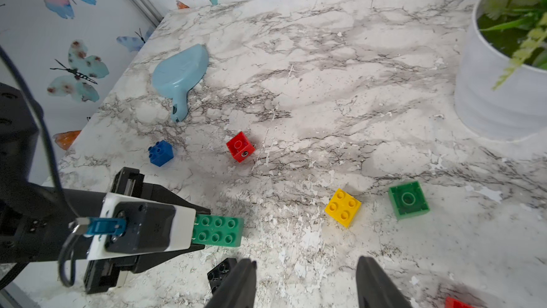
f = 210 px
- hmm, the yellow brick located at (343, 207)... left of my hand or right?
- Right
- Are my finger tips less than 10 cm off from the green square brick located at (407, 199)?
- No
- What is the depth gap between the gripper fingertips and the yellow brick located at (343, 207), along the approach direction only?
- 5.1 in
